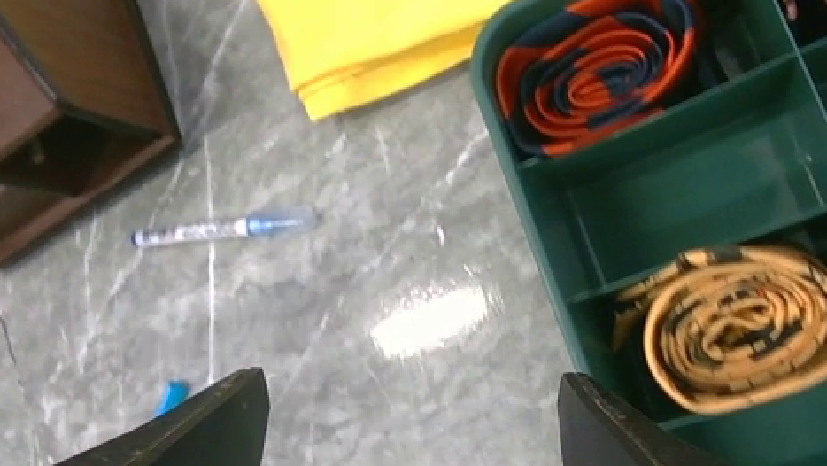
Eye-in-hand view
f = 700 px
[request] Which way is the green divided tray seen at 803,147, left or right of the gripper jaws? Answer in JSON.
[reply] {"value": "right"}
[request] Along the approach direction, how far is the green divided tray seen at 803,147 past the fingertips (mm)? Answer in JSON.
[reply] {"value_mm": 175}
